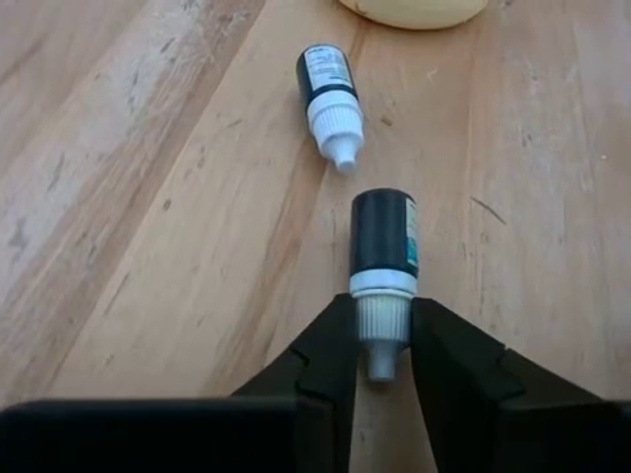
(1) Tell me how far into the scene the small bottle at pixel (325,76) sits, measured from the camera. Give it in m.
Solution: 0.140
(2) Tell me how far into the scene the white cap at pixel (335,117) sits, measured from the camera. Give it in m.
Solution: 0.134
(3) Teleop here, how wide is the white cap at pixel (335,117) so I can set the jaws? Give it in m.
Solution: 0.016
(4) Set the gripper width for the small bottle at pixel (325,76): how wide is it? Give it in m.
Solution: 0.017
